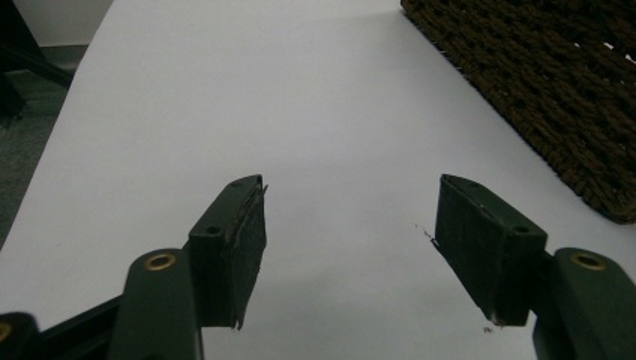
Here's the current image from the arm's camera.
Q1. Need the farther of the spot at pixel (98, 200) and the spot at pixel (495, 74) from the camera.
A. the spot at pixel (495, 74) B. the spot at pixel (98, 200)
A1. A. the spot at pixel (495, 74)

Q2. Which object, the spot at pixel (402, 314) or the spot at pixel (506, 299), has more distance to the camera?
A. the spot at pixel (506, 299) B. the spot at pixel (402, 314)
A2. B. the spot at pixel (402, 314)

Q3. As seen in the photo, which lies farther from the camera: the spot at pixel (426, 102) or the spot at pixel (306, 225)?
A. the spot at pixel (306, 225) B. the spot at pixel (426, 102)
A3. B. the spot at pixel (426, 102)

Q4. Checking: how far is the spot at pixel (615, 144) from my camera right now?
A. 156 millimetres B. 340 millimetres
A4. A. 156 millimetres

